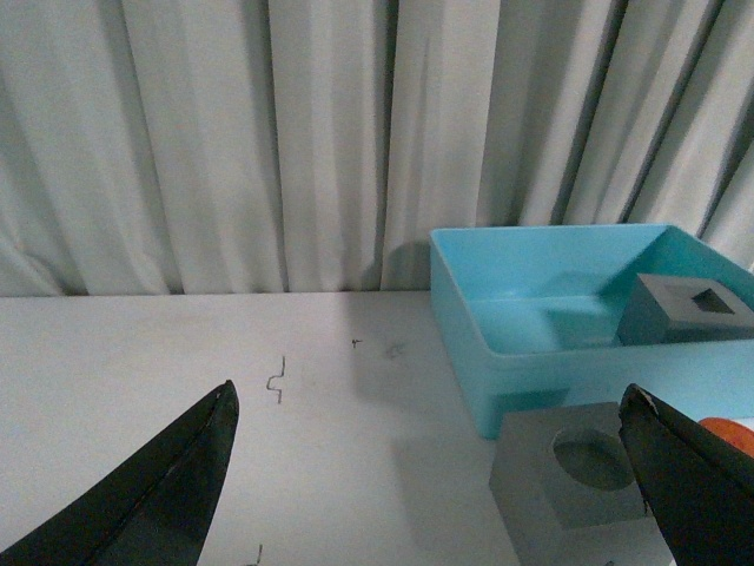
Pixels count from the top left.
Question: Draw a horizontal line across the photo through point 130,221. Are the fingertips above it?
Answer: No.

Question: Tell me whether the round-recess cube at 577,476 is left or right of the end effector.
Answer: From the hand's current position, the round-recess cube at 577,476 is to the right.

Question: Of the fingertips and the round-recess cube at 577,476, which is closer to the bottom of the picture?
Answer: The round-recess cube at 577,476 is nearer the bottom of the picture than the fingertips.

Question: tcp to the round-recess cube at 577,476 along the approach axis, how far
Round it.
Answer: The forward distance from the fingertips along the approach axis to the round-recess cube at 577,476 is 13 cm.

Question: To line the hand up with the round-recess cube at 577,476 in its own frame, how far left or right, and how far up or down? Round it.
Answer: Aligning the claw with the round-recess cube at 577,476 in the gripper's own frame takes 12 cm right and 19 cm down.

